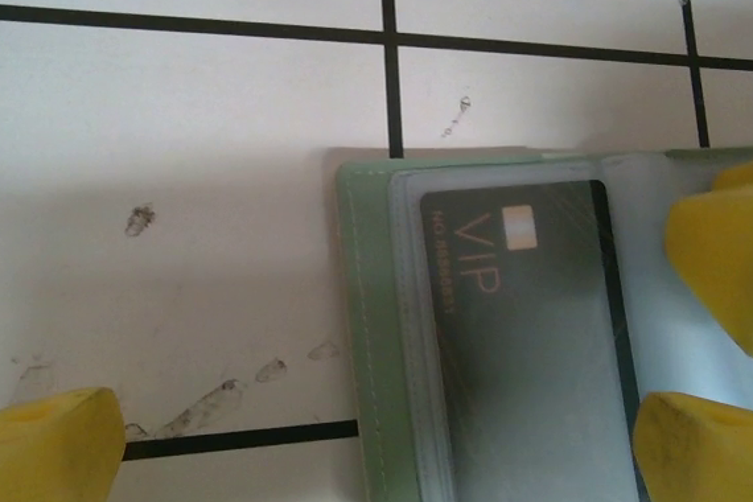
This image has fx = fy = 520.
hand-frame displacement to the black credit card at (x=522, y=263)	4 centimeters to the right / 1 centimeter up / 4 centimeters forward
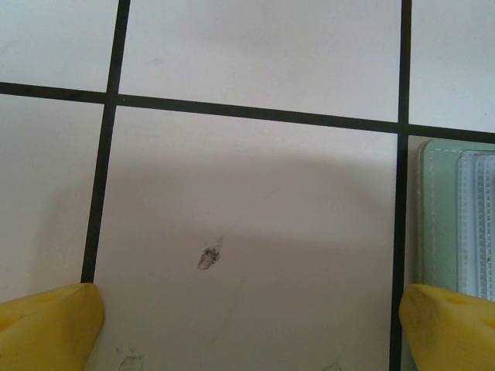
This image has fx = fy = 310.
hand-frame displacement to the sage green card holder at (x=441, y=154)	7 centimeters to the right / 4 centimeters up / 3 centimeters forward
